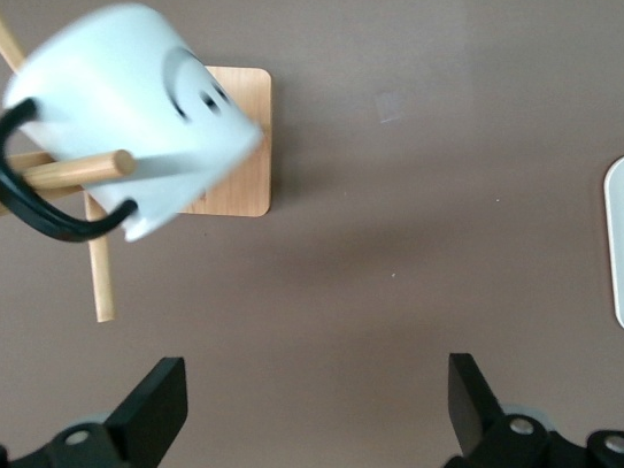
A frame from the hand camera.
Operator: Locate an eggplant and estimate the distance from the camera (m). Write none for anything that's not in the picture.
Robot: none
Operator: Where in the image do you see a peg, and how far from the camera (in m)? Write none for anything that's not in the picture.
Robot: column 63, row 170, 0.17m
